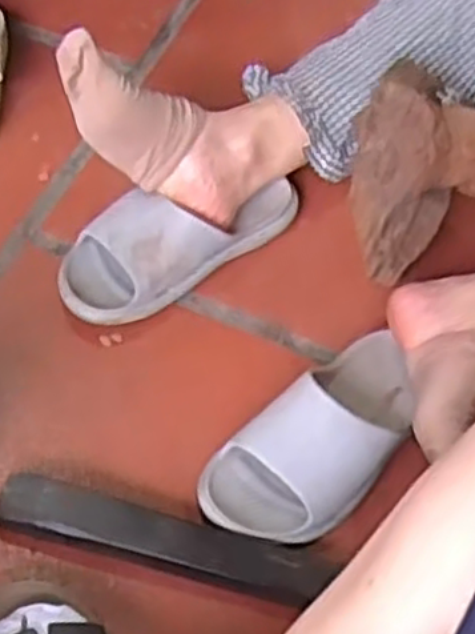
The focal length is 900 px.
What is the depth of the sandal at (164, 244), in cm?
81.8
